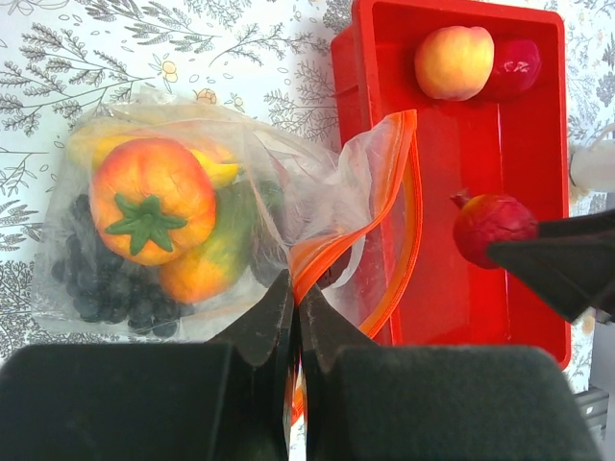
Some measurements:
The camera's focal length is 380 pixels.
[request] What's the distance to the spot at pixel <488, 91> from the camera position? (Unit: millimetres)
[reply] It's 432 millimetres away.
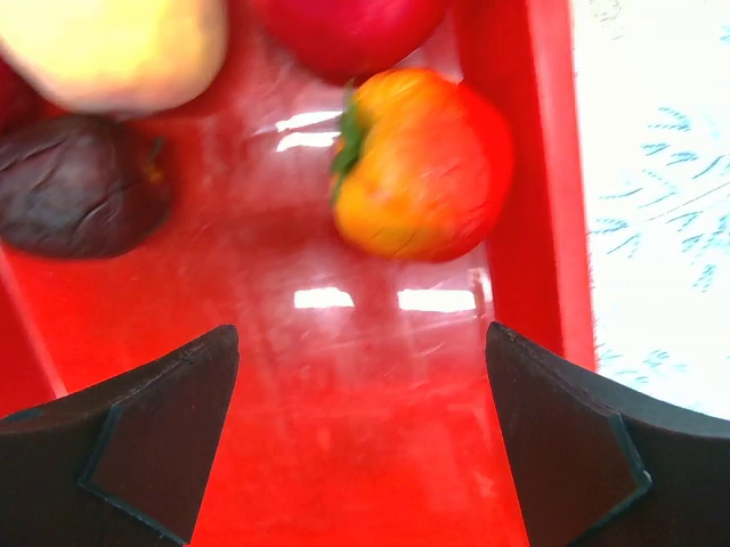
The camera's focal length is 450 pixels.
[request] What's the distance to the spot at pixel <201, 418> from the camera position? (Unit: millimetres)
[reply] It's 116 millimetres away.
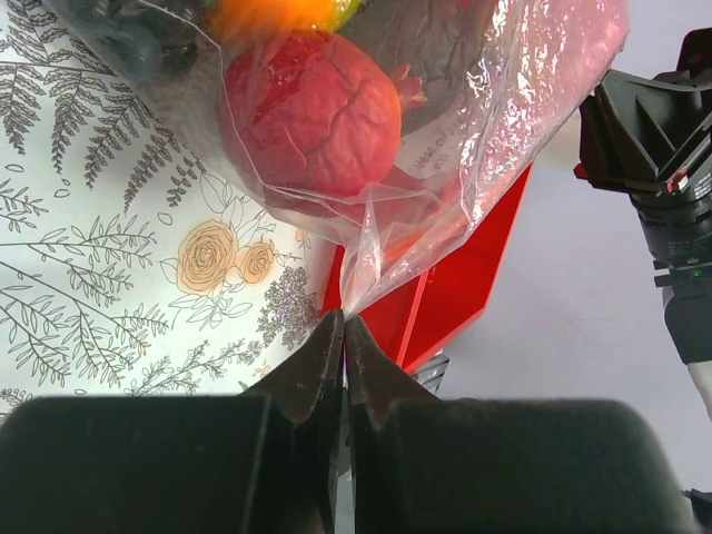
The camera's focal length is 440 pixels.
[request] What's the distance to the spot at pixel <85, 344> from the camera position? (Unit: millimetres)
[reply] It's 184 millimetres away.
